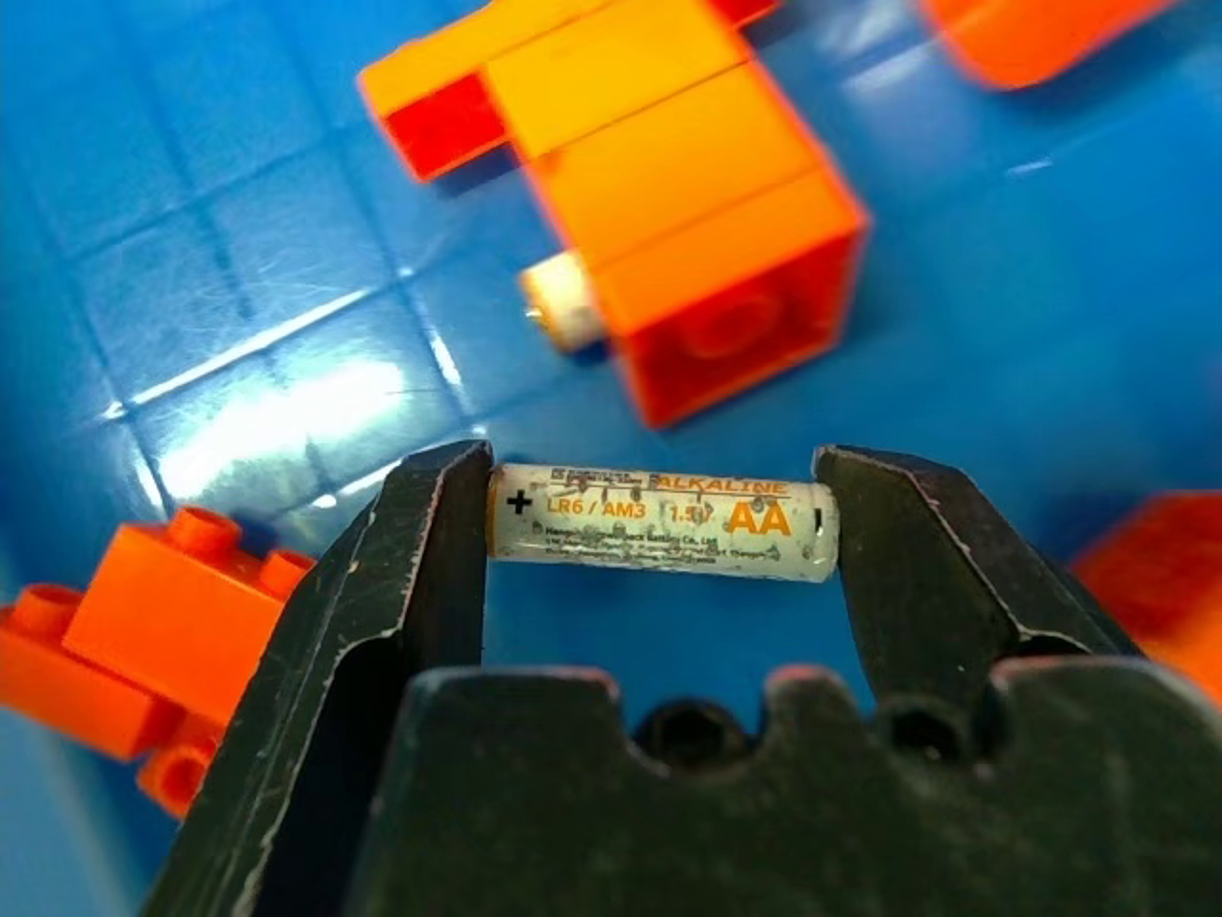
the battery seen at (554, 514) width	13 millimetres
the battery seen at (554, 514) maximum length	49 millimetres
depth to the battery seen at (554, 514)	107 millimetres
